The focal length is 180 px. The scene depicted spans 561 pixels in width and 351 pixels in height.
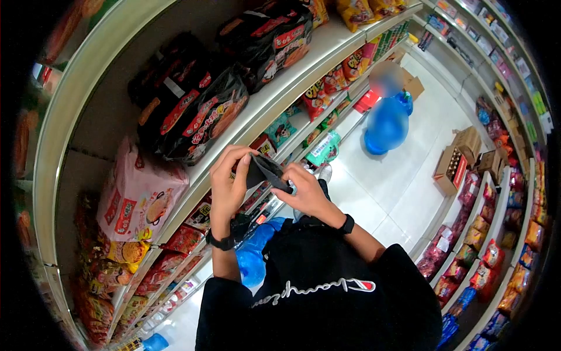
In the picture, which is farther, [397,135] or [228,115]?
[397,135]

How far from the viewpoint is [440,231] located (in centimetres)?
89.9

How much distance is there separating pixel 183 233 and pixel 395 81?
1.738 meters

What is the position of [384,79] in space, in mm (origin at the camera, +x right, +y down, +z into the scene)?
(812, -766, 1139)

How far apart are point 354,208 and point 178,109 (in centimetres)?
132.0

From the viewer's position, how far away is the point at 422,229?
1.078 meters

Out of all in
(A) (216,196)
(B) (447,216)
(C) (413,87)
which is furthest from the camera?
(C) (413,87)

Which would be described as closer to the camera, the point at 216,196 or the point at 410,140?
the point at 216,196

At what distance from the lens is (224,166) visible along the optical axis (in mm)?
271

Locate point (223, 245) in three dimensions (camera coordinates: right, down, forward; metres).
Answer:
(-0.121, 0.143, 0.324)

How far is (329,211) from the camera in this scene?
0.372 meters

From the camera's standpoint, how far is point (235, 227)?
1.175 ft

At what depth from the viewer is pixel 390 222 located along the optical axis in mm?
1179

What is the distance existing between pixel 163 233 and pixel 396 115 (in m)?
1.349

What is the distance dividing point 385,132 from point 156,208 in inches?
51.23

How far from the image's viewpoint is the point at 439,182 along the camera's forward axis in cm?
105.7

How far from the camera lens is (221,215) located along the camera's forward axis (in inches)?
11.72

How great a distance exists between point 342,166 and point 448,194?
39.13 inches

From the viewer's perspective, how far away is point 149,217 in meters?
0.288

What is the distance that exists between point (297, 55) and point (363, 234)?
1.454 feet

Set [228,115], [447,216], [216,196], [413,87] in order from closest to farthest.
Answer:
[216,196] < [228,115] < [447,216] < [413,87]

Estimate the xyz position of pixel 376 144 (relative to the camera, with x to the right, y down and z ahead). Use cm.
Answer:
(67.5, -21.4, 117.3)

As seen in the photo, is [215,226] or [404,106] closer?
[215,226]
